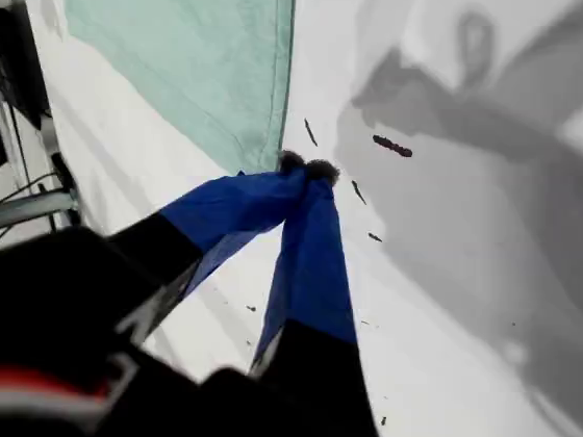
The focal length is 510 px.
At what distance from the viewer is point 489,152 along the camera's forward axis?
0.411 feet

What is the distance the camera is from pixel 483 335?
14.6 centimetres

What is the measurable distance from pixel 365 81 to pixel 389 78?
1.0cm

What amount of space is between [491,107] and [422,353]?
86 mm

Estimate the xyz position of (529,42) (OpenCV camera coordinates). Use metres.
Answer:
(0.051, -0.038, 0.109)

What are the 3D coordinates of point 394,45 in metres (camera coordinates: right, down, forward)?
(0.028, -0.048, 0.140)

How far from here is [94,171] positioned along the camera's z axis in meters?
0.515

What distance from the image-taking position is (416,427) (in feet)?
0.614

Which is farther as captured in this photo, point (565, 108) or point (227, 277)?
point (227, 277)

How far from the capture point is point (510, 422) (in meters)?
0.148

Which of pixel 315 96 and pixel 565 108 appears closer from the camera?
pixel 565 108

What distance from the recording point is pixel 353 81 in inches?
6.20

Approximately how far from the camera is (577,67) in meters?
0.102

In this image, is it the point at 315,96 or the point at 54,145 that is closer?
the point at 315,96

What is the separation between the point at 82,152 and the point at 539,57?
19.81 inches

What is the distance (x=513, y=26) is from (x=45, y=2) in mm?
472

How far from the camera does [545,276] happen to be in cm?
12.4
